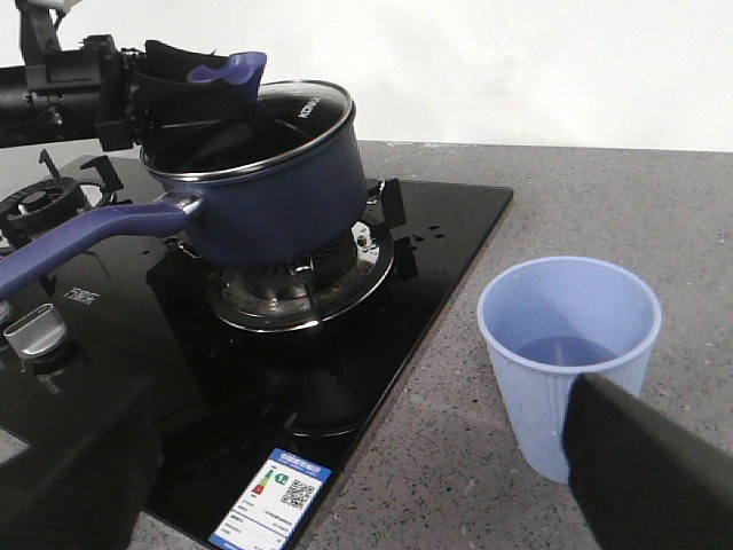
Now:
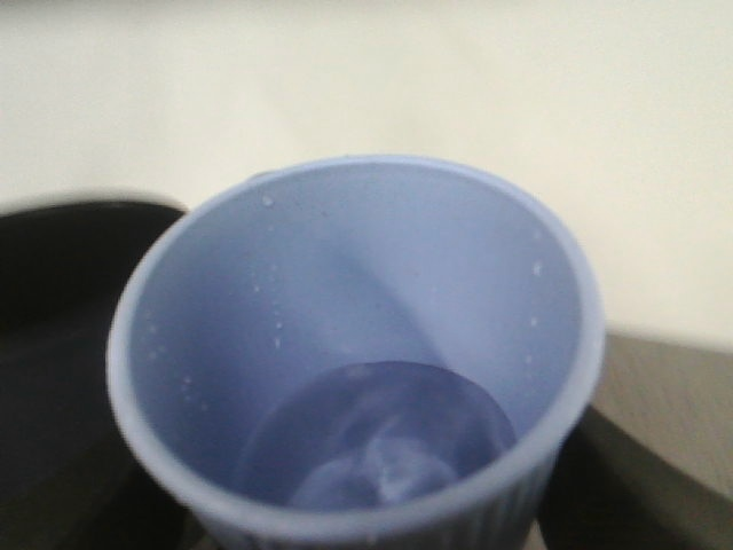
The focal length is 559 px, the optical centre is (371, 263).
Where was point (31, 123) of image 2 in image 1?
[181, 38]
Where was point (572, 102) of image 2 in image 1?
out of view
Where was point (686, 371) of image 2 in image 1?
[717, 171]
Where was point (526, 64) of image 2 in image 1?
out of view
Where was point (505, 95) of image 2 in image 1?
out of view
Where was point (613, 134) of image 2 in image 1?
out of view
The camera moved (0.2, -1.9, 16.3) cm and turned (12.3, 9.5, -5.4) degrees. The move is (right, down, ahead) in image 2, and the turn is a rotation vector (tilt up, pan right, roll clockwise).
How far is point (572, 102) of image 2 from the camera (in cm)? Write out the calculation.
Match in image 1: out of view, so can't triangulate
Depth by eye ≈ 39.6 cm
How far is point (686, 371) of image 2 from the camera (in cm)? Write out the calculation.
Match in image 1: (717, 171)
Lens distortion: small
Corrected for the turn = (717, 171) rotated by (-12.3, -9.5, 5.4) degrees = (599, 320)
Shift in x = 599 - 686 = -87 px
Pixels from centre = 599 - 371 = 228 px
Depth = (focal length * move right - pixels from centre * move ahead) / shift = (559 * 0.2 - 228 * 16.3) / (-87) = (111.8 - 3716.4) / (-87) = -3604.6 / (-87) = 41.4 cm
